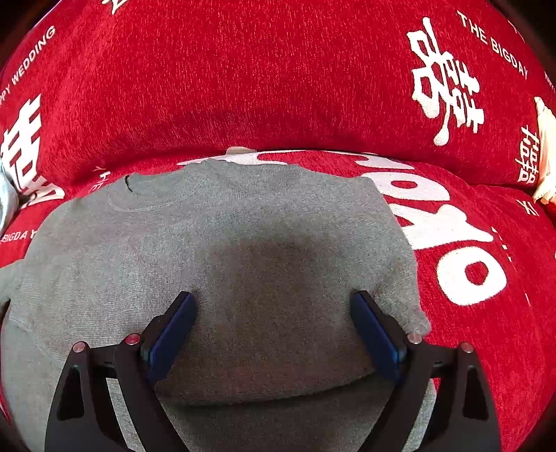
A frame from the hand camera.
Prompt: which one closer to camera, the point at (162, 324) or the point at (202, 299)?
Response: the point at (162, 324)

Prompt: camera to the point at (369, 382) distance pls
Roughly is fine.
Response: 83 millimetres

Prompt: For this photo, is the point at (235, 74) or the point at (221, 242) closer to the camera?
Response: the point at (221, 242)

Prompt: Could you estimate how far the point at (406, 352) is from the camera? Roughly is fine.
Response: 62 millimetres

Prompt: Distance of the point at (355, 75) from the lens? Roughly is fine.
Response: 175 millimetres

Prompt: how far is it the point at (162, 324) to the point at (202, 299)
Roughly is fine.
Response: 42 millimetres

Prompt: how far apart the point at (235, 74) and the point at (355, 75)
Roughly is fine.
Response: 133 millimetres

